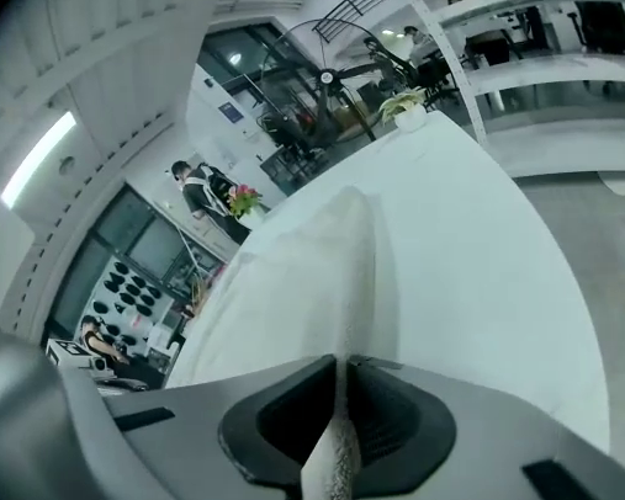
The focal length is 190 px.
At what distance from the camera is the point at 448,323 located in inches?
3.28

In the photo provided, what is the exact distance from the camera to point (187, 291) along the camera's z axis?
282.7 cm

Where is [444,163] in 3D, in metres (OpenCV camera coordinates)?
(0.145, -0.103, 0.170)

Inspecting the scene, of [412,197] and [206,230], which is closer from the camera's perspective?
[412,197]

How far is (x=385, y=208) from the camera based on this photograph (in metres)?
0.196

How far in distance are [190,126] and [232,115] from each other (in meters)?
0.818

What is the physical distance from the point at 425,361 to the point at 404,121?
1.236 ft

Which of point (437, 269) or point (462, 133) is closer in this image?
point (437, 269)

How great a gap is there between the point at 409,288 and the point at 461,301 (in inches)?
1.42

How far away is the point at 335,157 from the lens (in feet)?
10.367

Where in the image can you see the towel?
(318, 281)

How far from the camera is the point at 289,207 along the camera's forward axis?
53.1 centimetres

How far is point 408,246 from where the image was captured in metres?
0.139

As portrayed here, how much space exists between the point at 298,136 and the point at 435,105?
101.31 inches

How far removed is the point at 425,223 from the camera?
0.140 meters

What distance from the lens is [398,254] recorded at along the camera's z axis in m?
0.142

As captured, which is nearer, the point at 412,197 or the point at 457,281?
the point at 457,281

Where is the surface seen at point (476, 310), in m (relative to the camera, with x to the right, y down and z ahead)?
(0.088, 0.032, 0.074)
